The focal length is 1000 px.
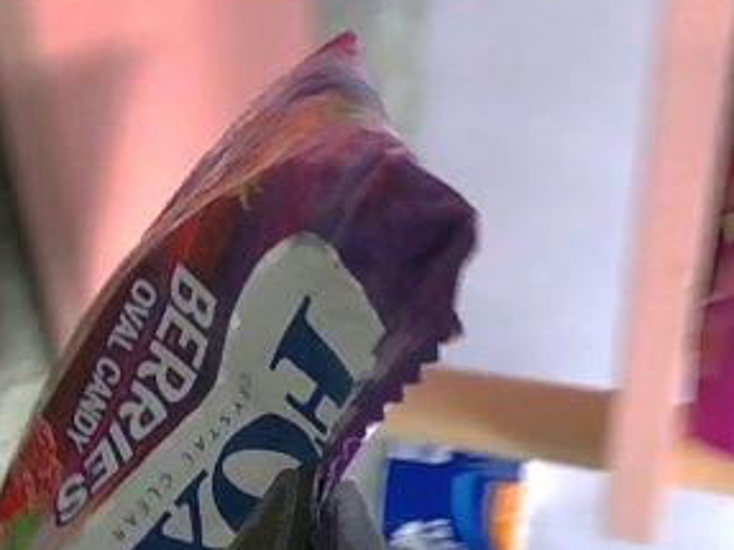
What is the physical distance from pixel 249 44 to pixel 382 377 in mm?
253

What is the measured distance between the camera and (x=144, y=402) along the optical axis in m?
0.17

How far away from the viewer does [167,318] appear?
16.8 centimetres

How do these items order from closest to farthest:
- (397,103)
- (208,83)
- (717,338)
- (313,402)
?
(313,402) → (717,338) → (208,83) → (397,103)

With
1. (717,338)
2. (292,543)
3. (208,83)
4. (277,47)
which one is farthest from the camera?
(277,47)

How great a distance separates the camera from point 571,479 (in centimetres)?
75.7

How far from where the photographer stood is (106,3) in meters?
0.28

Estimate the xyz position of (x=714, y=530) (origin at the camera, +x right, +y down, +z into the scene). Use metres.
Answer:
(0.259, 0.190, 0.729)

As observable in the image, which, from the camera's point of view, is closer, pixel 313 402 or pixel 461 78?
pixel 313 402

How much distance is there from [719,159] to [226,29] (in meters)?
0.18

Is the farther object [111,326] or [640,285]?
[640,285]

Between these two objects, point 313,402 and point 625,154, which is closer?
point 313,402

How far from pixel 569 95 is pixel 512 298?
14.9cm

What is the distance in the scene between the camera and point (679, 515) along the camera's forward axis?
2.415 feet

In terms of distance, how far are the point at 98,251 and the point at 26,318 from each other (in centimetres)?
3.7

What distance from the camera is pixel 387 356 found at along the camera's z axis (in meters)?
0.14

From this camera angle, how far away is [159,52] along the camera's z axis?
31.3 cm

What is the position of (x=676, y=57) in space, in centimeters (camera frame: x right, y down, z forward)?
(6.3, -4.4, 20.8)

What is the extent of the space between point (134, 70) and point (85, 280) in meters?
0.06

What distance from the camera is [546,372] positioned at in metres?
0.75

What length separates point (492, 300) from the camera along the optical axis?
75.0cm

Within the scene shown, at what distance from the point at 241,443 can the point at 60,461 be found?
0.149 ft

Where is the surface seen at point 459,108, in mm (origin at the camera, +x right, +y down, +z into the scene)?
(66, -117, 733)
